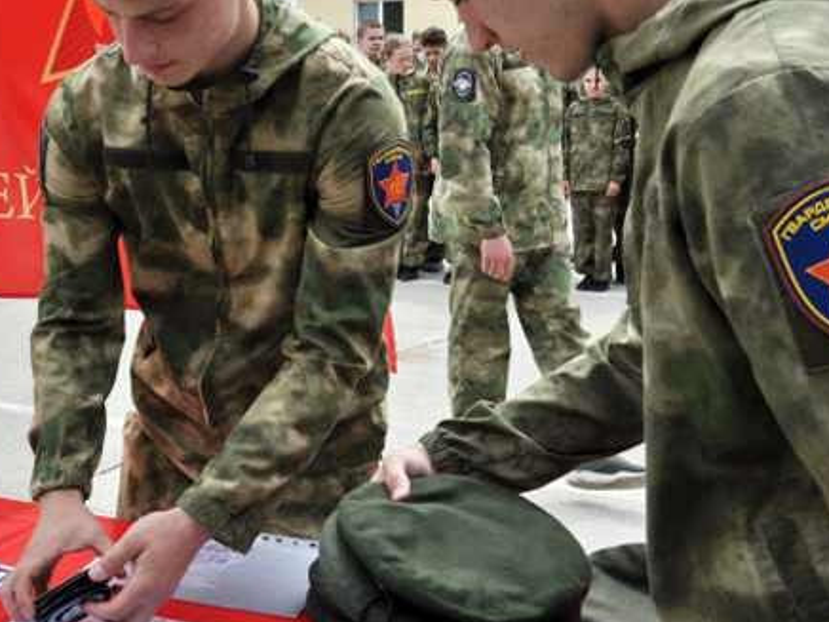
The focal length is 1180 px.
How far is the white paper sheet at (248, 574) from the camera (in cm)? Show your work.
Edges: (189, 566), (310, 585)
True size ~ 16.0 cm
Size in pixels = sqrt((310 - 189)**2 + (585 - 566)**2) = 122 px
Depth = focal length * true size / size in pixels = 1180 * 16.0 / 122 = 154.8 cm
